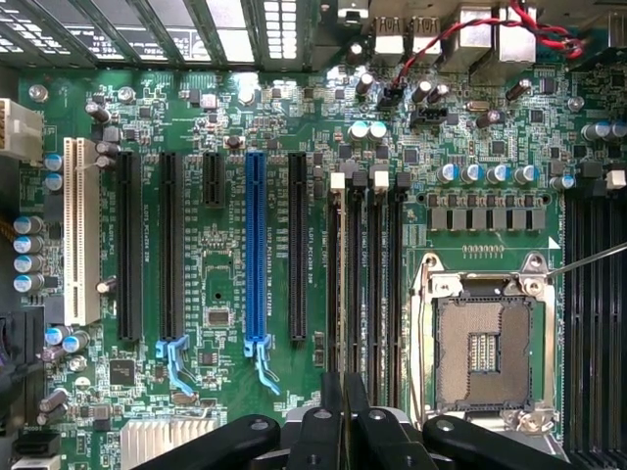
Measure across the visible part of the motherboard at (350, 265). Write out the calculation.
True size ≈ 27.2 cm
Endpoints: (18, 271), (562, 262)
Size in pixels = √((562 − 18)² + (271 − 262)²) = 544 px
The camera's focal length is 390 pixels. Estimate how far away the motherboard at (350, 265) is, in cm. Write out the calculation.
Depth = focal length × true size ÷ size in pixels = 390 × 27.2 ÷ 544 = 19.5 cm
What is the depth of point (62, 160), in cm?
18.3
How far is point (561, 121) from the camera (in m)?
0.202
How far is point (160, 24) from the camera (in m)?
0.154
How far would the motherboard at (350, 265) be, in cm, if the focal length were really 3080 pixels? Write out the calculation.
Depth = focal length × true size ÷ size in pixels = 3080 × 27.2 ÷ 544 = 154.0 cm
